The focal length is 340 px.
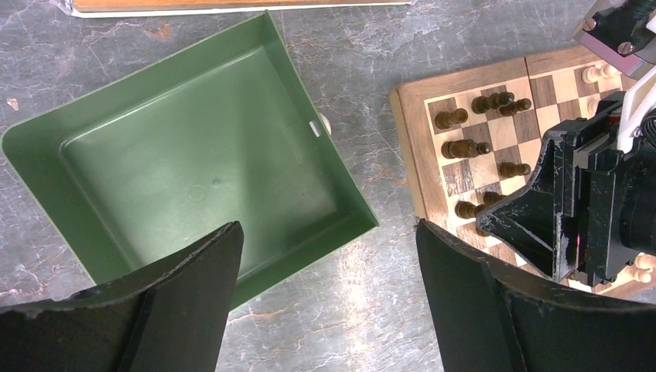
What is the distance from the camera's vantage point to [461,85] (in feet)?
1.05

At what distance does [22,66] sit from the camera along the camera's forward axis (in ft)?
0.85

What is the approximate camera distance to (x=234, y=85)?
0.972 feet

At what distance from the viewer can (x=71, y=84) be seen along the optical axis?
0.27m

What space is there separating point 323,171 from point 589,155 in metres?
0.20

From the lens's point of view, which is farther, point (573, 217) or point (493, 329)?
point (573, 217)

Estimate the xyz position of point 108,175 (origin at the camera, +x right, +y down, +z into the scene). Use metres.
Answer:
(-0.187, -0.009, 0.276)

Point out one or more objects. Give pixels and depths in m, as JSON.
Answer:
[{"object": "tray", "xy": [46, 147], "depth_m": 0.252}]

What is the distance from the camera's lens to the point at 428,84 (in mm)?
313

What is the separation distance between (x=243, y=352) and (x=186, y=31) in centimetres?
29.1

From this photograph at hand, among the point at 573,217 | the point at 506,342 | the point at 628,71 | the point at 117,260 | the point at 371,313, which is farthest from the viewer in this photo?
the point at 371,313

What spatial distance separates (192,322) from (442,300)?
8.0 centimetres

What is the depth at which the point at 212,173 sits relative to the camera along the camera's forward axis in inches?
11.58

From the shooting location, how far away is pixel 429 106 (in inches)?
12.38

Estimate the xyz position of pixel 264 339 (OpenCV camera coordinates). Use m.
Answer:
(-0.065, 0.143, 0.310)

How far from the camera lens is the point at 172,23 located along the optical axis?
0.28 meters

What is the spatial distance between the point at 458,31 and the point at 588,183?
0.764 feet

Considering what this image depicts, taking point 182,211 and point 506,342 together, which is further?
point 182,211
